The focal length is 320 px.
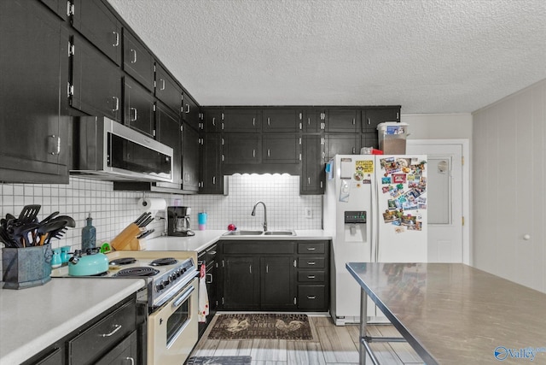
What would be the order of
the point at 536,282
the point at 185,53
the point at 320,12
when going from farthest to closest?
the point at 536,282 > the point at 185,53 > the point at 320,12

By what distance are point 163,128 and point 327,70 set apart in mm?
1488

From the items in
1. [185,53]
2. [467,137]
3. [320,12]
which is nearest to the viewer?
[320,12]

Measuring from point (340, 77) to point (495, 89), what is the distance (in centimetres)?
166

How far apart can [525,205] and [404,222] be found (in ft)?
3.97

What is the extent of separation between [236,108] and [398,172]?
201 cm

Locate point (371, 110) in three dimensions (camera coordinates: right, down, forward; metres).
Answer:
(1.18, -0.86, 3.89)

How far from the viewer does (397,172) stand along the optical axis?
3.35 meters

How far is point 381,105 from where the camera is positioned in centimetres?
386

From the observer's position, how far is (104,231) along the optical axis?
8.29 ft

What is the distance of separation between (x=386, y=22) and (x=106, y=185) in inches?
91.8

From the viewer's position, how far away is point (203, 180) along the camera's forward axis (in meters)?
3.97

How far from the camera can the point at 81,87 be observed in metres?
1.61

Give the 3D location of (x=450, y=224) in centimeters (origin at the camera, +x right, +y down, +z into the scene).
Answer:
(230, 54, 418)

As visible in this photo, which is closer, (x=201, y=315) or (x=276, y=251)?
(x=201, y=315)

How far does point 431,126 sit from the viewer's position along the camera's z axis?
425 centimetres

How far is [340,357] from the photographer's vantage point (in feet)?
8.84

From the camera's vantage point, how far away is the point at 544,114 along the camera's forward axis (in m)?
3.02

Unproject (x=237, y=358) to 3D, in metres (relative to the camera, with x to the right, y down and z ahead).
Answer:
(-0.29, 1.46, 2.68)

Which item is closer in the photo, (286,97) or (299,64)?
(299,64)

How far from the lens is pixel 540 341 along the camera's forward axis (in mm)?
1050

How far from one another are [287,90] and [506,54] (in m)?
1.84

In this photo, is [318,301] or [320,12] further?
[318,301]
